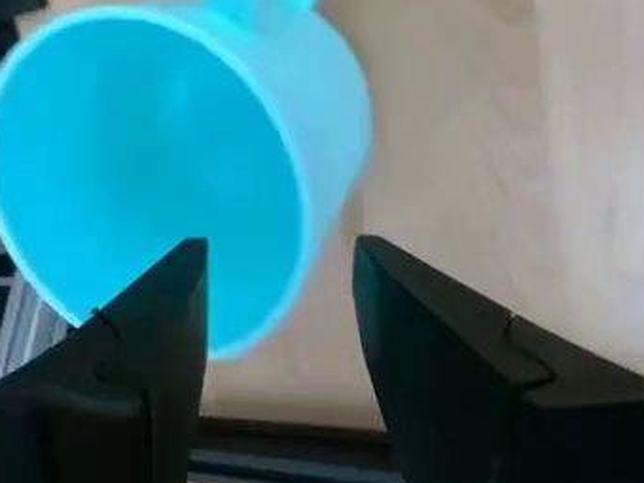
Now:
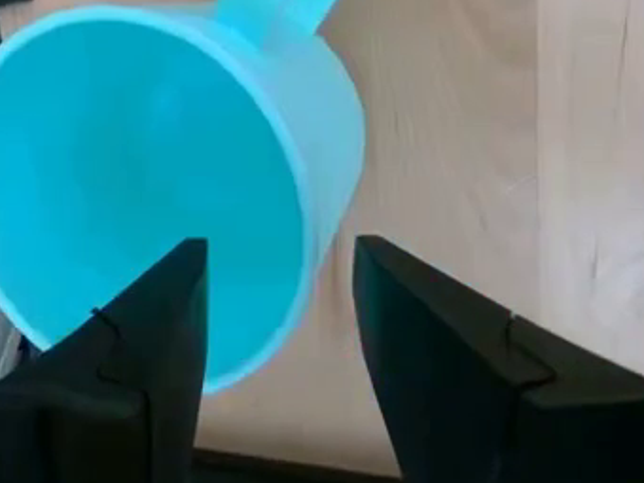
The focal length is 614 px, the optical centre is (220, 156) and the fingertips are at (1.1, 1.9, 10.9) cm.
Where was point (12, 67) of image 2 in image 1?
[25, 73]
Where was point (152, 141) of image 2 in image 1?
[165, 128]
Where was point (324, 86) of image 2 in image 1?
[320, 62]
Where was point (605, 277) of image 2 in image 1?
[625, 226]
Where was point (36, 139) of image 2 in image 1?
[56, 136]
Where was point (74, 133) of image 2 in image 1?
[91, 128]
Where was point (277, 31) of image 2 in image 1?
[266, 14]
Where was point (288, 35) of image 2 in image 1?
[279, 15]
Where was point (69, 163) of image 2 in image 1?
[88, 156]
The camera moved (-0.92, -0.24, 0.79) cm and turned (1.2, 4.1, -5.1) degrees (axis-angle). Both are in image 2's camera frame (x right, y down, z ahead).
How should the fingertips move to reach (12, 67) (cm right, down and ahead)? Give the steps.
In image 1: (25, 73)
Lens distortion: small
Corrected for the turn = (25, 73) rotated by (-1.2, -4.1, 5.1) degrees = (-16, 65)
Parallax in x = -16 - 12 = -28 px
Pixels from centre = -16 - 220 = -236 px
Depth = (focal length * move right - pixels from centre * move ahead) / parallax = (614 * (-0.92) - (-236) * 0.79) / (-28) = (-564.88 - (-186.44)) / (-28) = -378.44 / (-28) = 13.5 cm
Right of the camera = (x - centre x) * depth / focal length = (12 - 220) * 13.5 / 614 = -4.6 cm
Down from the camera = (y - centre y) * depth / focal length = (67 - 156) * 13.5 / 614 = -2.0 cm
Offset = (right, down, depth) - fingertips = (-4.6, -2.0, 13.5) - (1.1, 1.9, 10.9) = (-5.7, -3.9, 2.6) cm
Between the fingers? no
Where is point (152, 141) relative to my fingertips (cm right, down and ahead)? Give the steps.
In image 1: (165, 128)
Lens distortion: small
Corrected for the turn = (165, 128) rotated by (-1.2, -4.1, 5.1) degrees = (123, 134)
Parallax in x = 123 - 152 = -29 px
Pixels from centre = 123 - 220 = -97 px
Depth = (focal length * move right - pixels from centre * move ahead) / parallax = (614 * (-0.92) - (-97) * 0.79) / (-29) = (-564.88 - (-76.63)) / (-29) = -488.25 / (-29) = 16.8 cm
Right of the camera = (x - centre x) * depth / focal length = (152 - 220) * 16.8 / 614 = -1.9 cm
Down from the camera = (y - centre y) * depth / focal length = (141 - 156) * 16.8 / 614 = -0.4 cm
Offset = (right, down, depth) - fingertips = (-1.9, -0.4, 16.8) - (1.1, 1.9, 10.9) = (-3.0, -2.3, 5.9) cm
Between the fingers? no
